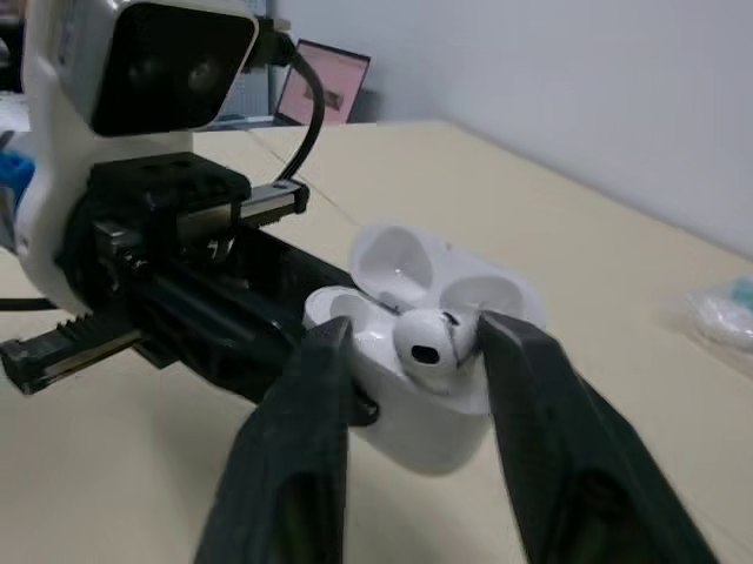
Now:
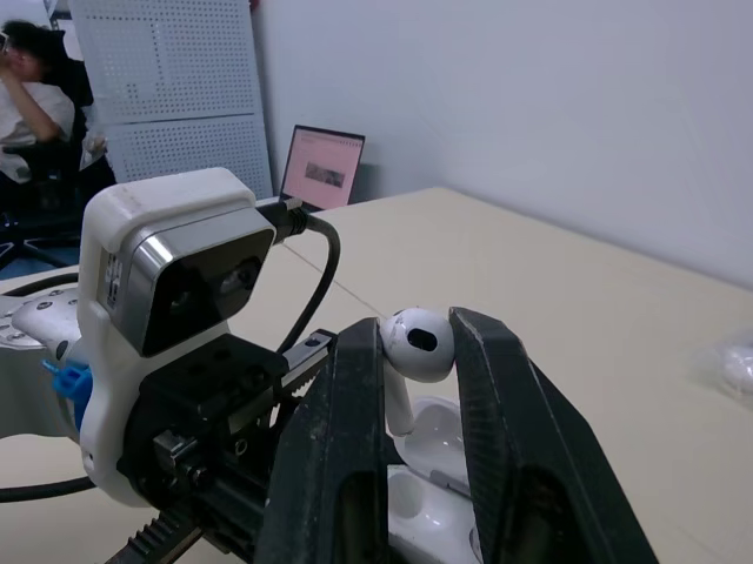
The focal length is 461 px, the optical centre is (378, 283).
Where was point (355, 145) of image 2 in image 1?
[359, 66]
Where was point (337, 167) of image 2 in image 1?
[337, 88]
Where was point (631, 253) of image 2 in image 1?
[623, 204]
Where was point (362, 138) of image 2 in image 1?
[368, 59]
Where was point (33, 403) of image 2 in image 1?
out of view
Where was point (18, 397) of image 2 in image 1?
out of view
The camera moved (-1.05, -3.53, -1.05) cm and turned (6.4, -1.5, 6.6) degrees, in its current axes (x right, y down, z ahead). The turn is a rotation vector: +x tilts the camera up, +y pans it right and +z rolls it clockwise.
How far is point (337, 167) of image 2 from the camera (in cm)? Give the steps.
Match in image 1: (337, 88)
Lens distortion: small
Corrected for the turn = (337, 88) rotated by (-6.4, 1.5, -6.6) degrees = (332, 151)
Shift in y = 151 - 167 = -16 px
Pixels from centre = 151 - 283 = -132 px
Depth = (focal length × move down - pixels from centre × move ahead) / shift = (461 × (-3.53) - (-132) × (-1.05)) / (-16) = (-1627.33 - 138.6) / (-16) = -1765.93 / (-16) = 110.4 cm
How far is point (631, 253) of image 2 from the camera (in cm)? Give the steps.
Match in image 1: (623, 204)
Lens distortion: small
Corrected for the turn = (623, 204) rotated by (-6.4, 1.5, -6.6) degrees = (627, 227)
Shift in y = 227 - 253 = -26 px
Pixels from centre = 227 - 283 = -56 px
Depth = (focal length × move down - pixels from centre × move ahead) / shift = (461 × (-3.53) - (-56) × (-1.05)) / (-26) = (-1627.33 - 58.8) / (-26) = -1686.13 / (-26) = 64.9 cm
